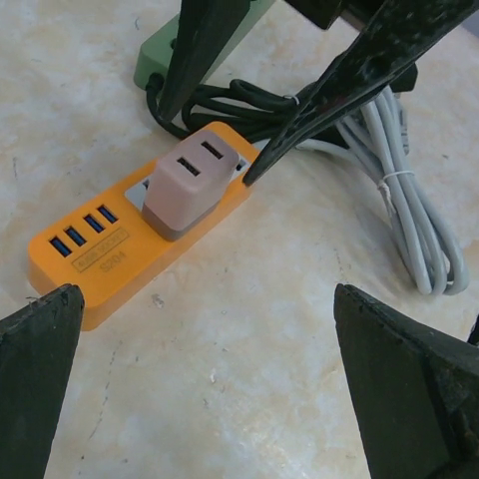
Would moving the gripper 600 mm in its pointing direction leave it still before the green switch box at pixel (157,49)? Return a boolean.
False

Distance, please: fingertips to the orange power strip at pixel (101,251). [mm] Number only.
87

Relative to my gripper, is the green switch box at pixel (157,49) on the left or the right?
left

